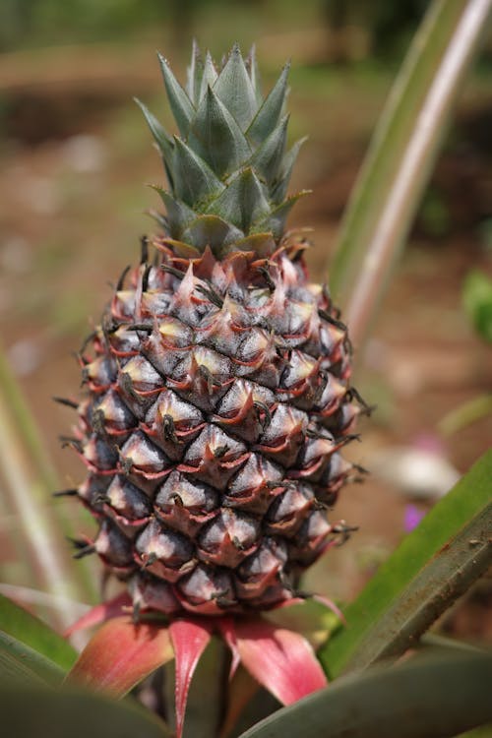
Query: please estimate depth for the red-pink leaf @ <122, 655>
A) 420 millimetres
B) 269 millimetres
Result: A)
Query: In this picture, how far from the camera is point <20, 514>?
A) 545 millimetres
B) 777 millimetres
Result: A)
Query: The red-pink leaf @ <122, 655> and the pineapple crown @ <225, 157>: distance?
A) 43 millimetres
B) 186 millimetres
C) 114 millimetres
D) 70 millimetres
Result: B)
Query: Tell me the distance from the viewpoint to the green spiky leaf @ <217, 136>.
A) 213 millimetres
B) 412 millimetres
Result: B)
